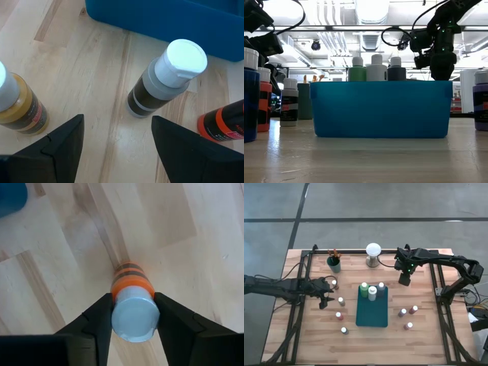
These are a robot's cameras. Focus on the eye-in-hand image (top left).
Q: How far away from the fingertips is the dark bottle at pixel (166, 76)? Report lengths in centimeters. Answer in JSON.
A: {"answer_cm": 4.3}
